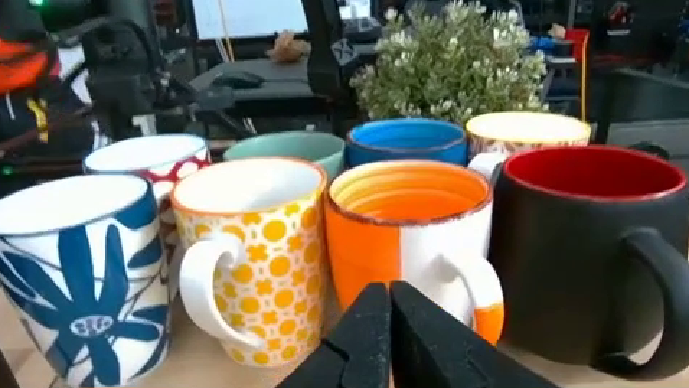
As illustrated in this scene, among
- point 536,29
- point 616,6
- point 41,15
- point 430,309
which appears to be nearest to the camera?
point 430,309

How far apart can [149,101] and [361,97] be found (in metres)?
0.193

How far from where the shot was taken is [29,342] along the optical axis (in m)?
0.374

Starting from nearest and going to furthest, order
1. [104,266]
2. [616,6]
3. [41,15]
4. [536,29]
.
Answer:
[104,266] → [41,15] → [616,6] → [536,29]

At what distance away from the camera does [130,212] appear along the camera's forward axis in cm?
23.1

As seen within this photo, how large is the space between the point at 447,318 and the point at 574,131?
287mm

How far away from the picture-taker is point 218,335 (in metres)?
0.230

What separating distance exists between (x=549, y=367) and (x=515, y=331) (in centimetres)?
2.7

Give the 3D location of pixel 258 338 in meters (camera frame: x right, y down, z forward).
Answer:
(-0.048, 0.080, 0.256)

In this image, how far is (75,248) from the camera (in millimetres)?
210

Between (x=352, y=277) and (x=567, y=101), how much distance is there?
3.776m

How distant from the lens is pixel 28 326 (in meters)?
0.231

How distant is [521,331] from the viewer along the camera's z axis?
0.258m

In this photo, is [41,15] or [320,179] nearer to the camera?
[320,179]

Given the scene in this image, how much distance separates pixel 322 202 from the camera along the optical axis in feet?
0.819

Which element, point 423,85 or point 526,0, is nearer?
point 423,85

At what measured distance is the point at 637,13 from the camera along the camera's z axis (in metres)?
2.284

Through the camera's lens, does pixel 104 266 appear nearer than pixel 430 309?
No

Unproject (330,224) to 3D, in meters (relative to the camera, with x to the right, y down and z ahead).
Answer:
(-0.007, 0.015, 0.235)

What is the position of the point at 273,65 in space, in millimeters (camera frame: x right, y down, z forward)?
(-223, -399, 1481)

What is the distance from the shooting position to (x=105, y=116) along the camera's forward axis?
1.398ft

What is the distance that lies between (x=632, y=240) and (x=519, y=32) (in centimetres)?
25.5

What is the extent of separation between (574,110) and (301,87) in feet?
9.684
